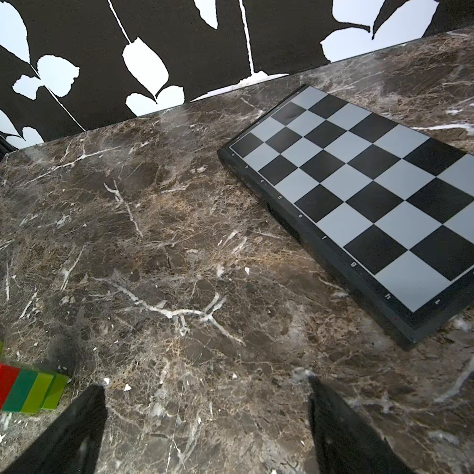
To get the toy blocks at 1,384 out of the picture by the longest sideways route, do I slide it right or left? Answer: right
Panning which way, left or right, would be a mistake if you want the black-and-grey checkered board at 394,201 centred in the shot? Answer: left
